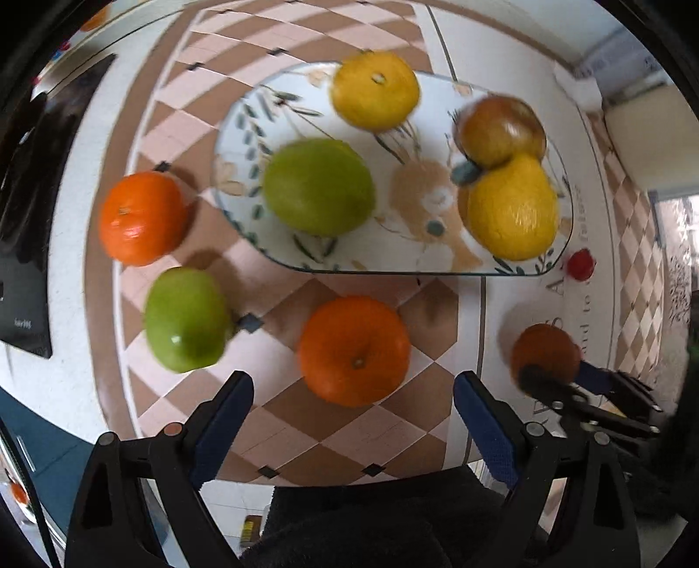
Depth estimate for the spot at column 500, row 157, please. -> 5.3 in.
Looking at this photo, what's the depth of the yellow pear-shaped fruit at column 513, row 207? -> 4.7 in.
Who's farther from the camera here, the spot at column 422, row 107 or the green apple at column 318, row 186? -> The spot at column 422, row 107.
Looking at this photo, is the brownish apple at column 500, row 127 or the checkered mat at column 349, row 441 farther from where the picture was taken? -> The checkered mat.
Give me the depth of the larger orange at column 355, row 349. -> 5.1 in.
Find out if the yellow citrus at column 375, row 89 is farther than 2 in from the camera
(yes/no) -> Yes.
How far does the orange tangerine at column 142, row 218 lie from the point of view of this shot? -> 4.6 in.
